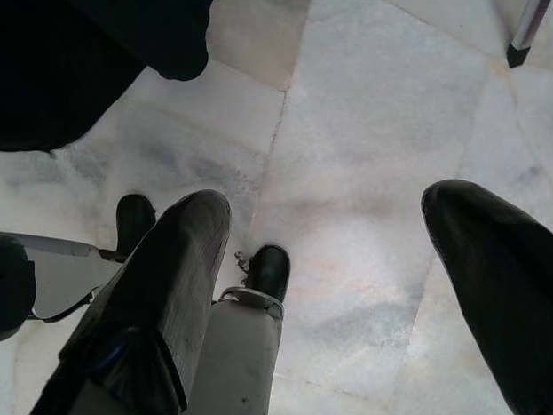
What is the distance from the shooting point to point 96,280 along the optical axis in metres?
0.428

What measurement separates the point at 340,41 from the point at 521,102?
322mm

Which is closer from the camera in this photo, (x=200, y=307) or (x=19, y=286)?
(x=200, y=307)

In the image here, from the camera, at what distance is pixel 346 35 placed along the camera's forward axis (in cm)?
60.1

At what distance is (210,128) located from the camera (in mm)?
616

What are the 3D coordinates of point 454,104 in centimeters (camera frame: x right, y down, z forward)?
(30.2, -17.4, 59.9)

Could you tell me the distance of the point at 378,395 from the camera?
63.8cm

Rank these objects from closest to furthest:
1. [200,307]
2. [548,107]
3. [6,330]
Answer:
1. [200,307]
2. [6,330]
3. [548,107]

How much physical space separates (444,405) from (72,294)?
633 millimetres

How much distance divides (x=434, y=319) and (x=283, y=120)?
43.5cm

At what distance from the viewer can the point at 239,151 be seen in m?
0.618

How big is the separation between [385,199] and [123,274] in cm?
59.0

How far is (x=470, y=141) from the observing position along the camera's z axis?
60.2 centimetres

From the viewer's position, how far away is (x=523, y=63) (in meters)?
0.591

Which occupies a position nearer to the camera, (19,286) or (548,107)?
(19,286)

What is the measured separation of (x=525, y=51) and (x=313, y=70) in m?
0.344

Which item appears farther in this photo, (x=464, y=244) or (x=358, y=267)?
(x=358, y=267)

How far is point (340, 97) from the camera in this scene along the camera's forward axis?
0.607 m

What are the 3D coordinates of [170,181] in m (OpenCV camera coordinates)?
(-0.185, -0.045, 0.624)

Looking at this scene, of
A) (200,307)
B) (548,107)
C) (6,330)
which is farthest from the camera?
(548,107)

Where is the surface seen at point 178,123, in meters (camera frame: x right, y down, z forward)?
(-0.169, -0.144, 0.617)

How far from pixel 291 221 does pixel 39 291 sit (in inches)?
15.01

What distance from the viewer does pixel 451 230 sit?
0.087 m
